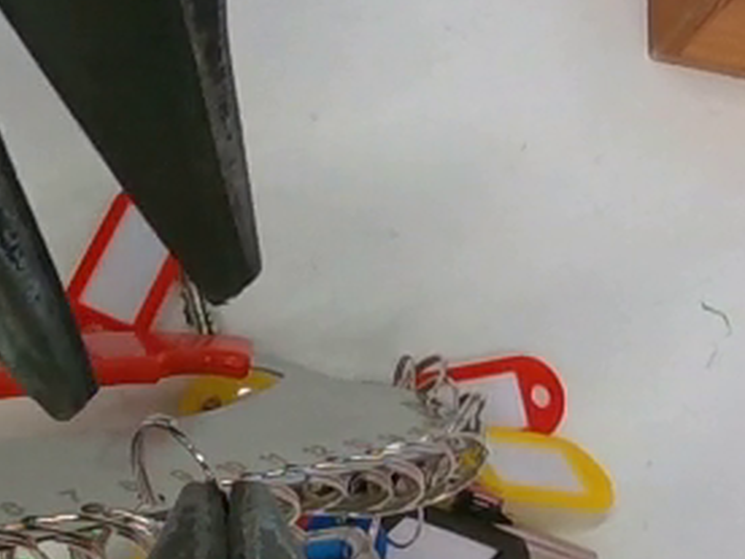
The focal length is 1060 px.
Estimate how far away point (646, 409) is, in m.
0.270
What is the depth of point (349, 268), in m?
0.268
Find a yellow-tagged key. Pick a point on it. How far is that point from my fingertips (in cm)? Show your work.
Where the fingertips would meet: pixel (229, 501), depth ≈ 14.9 cm
Yellow-tagged key: pixel (546, 479), depth ≈ 24.5 cm
Ahead = object depth − fingertip depth = 24.5 − 14.9 = 9.6 cm
Right of the fingertips ≈ 7.3 cm
Down from the fingertips ≈ 0.6 cm
Total distance = √(ahead² + right² + down²) = √(9.6² + 7.3² + 0.6²) = 12.1 cm
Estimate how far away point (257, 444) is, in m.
0.176
